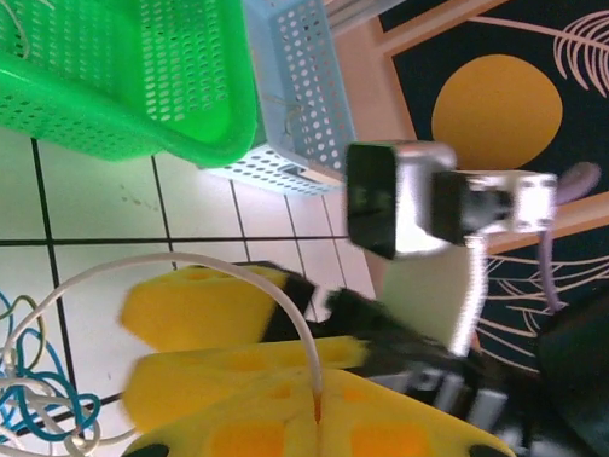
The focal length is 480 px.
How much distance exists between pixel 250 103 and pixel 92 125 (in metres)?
0.118

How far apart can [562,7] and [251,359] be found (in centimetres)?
73.2

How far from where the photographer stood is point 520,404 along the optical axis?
179 millimetres

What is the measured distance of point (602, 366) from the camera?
0.553 ft

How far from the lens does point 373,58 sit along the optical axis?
78.9cm

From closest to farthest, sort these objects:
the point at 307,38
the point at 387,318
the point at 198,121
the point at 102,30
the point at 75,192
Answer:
the point at 387,318, the point at 75,192, the point at 198,121, the point at 102,30, the point at 307,38

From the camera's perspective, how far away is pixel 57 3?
335 mm

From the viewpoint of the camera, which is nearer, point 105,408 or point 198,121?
point 105,408

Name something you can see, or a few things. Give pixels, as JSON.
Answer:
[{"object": "pale grey wire", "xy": [231, 269]}]

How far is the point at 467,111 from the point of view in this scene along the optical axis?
0.717m

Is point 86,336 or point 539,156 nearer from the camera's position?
point 86,336

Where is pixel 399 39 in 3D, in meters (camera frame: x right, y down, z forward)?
(0.154, -0.307, 0.769)

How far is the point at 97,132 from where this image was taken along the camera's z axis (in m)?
0.271

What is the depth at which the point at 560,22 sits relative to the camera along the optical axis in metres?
0.656

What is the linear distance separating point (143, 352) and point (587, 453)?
259 millimetres

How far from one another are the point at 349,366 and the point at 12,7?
1.057 ft

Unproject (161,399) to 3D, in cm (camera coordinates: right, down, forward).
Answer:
(-3.6, 4.3, 11.9)

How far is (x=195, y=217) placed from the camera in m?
0.408
